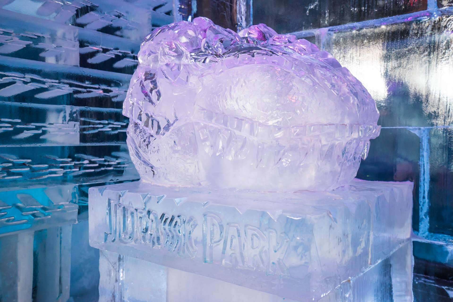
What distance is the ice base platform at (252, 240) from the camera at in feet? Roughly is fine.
6 ft
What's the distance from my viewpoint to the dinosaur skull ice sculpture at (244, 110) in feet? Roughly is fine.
6 ft
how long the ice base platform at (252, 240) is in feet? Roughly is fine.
3 ft
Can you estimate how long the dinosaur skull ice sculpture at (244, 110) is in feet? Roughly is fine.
3 ft
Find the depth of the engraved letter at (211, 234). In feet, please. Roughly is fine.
6 ft
